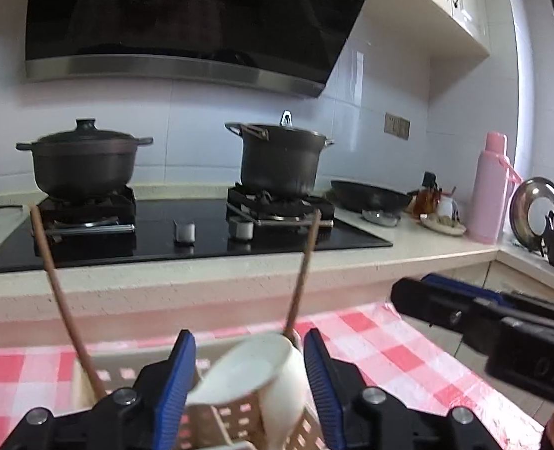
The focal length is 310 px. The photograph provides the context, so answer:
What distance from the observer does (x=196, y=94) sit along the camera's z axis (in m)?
0.875

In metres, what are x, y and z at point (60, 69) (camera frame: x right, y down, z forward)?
(-0.547, -0.436, 0.586)

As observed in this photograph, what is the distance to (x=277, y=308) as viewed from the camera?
47.4cm

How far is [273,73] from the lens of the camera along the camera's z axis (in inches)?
33.89

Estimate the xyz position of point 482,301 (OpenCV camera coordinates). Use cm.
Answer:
(8.8, 2.9, 10.7)

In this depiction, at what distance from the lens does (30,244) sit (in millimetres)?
401

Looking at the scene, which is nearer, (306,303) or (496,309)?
(496,309)

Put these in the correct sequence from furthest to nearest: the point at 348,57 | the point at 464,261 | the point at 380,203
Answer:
the point at 348,57 > the point at 380,203 > the point at 464,261

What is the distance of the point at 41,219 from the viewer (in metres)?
0.446

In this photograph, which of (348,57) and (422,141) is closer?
(348,57)

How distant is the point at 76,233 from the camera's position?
476 mm

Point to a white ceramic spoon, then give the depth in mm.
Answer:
(281, 398), 172 mm

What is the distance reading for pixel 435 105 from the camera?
1.323 meters

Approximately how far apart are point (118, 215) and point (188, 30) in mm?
521

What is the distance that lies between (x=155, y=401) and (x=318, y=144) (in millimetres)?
689

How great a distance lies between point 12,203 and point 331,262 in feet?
2.882

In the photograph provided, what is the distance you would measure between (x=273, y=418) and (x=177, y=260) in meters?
0.316

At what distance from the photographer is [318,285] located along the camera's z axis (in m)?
0.485
